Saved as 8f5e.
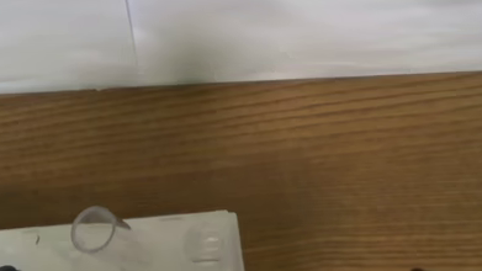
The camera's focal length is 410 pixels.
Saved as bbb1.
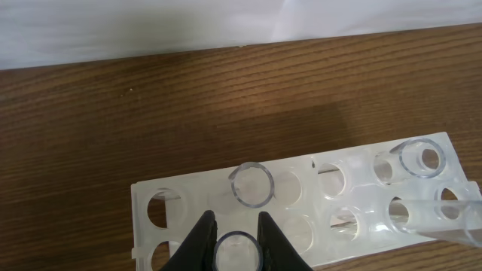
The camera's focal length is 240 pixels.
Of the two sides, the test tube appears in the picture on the right.
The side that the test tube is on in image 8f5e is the left.
